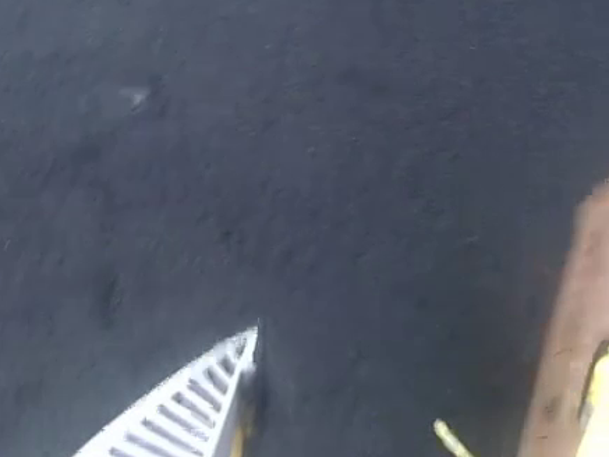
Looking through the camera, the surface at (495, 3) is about 31.2 centimeters away.
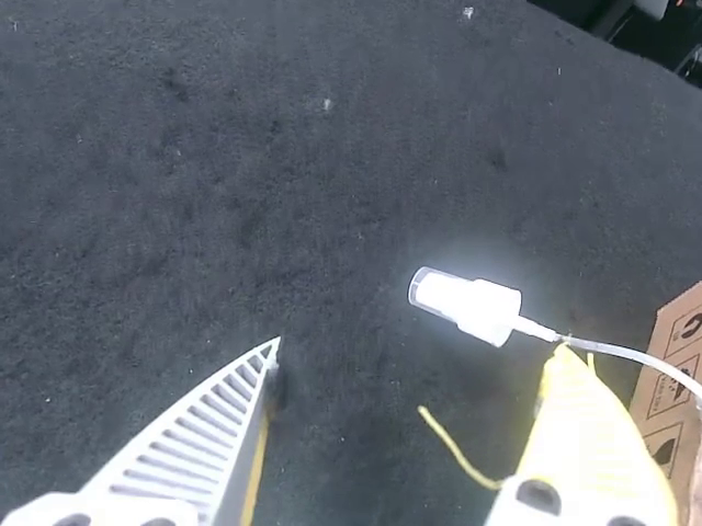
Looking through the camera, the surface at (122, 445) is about 17.6 centimeters away.
